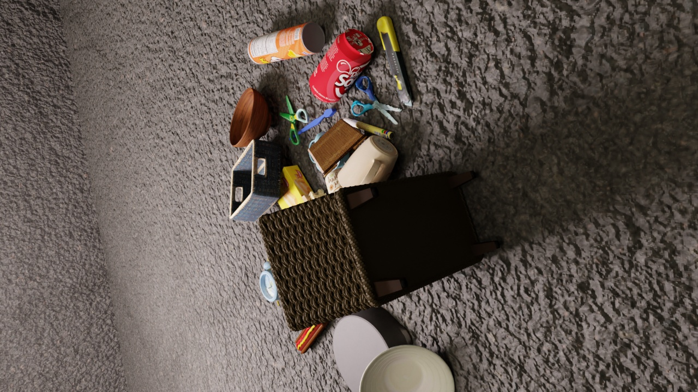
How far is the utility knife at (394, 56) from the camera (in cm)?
89.5
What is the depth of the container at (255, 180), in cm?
121.6
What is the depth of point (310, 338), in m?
1.197
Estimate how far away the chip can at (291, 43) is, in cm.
109.6
